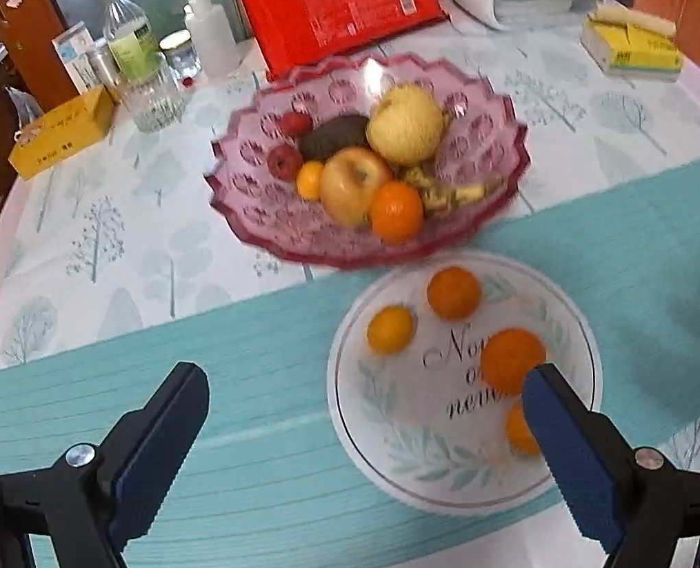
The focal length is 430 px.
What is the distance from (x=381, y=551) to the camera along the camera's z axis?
0.780 feet

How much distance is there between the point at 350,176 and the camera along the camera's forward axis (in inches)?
12.94

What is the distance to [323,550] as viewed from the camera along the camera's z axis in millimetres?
242

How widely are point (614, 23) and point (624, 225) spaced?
0.345 m

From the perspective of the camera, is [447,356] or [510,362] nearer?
[510,362]

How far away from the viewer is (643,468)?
2.52 inches

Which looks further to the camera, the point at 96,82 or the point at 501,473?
the point at 96,82

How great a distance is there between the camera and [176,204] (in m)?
0.430

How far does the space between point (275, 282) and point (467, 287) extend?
160 mm

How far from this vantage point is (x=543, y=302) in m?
0.311

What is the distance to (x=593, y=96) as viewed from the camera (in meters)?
0.433

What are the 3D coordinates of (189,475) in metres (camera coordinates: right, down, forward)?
(-0.120, 0.146, 0.280)

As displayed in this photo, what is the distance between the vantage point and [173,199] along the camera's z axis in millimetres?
435

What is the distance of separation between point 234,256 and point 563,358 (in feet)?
0.959

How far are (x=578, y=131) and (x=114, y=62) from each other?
666mm

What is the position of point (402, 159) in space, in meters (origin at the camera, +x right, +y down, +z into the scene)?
(0.043, -0.101, 0.334)

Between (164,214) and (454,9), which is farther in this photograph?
(454,9)

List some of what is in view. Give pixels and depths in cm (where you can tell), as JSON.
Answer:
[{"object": "yellow box", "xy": [63, 132], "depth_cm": 50.3}, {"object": "yellow pack", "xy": [632, 45], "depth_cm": 41.0}, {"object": "white plate", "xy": [418, 476], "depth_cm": 26.1}, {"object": "pink glass fruit bowl", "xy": [478, 131]}, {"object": "apple", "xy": [353, 187], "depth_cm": 32.7}, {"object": "pear", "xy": [406, 125], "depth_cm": 31.6}]
